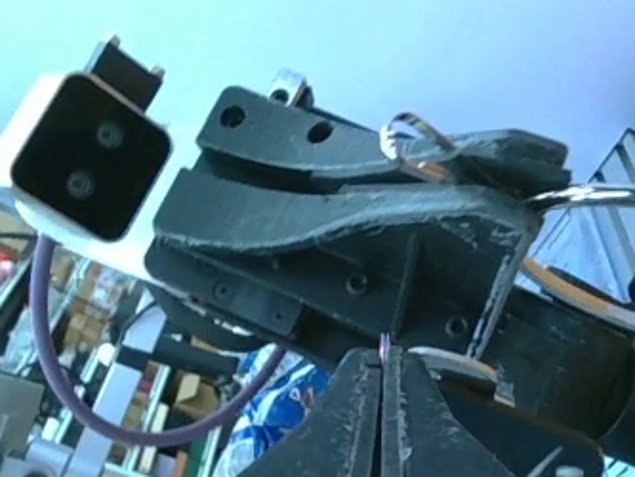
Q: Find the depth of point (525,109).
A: 68.0 cm
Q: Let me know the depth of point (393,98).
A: 68.9 cm
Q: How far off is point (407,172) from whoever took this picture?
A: 18.2 cm
